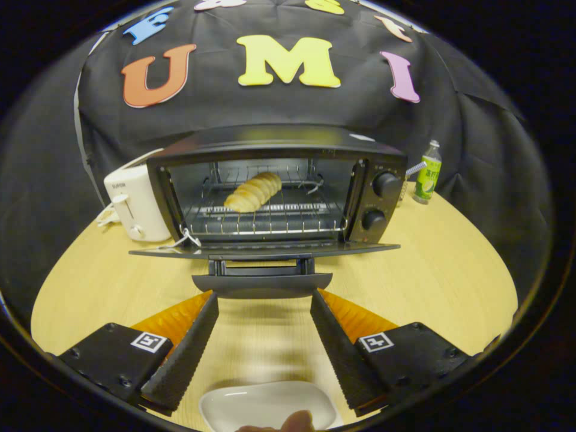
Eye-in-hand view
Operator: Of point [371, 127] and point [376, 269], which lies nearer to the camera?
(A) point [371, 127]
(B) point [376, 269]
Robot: (B)
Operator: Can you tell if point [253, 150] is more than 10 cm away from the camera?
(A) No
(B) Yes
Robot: (B)
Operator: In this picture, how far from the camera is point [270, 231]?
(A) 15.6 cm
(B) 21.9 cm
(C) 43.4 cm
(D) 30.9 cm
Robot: (D)
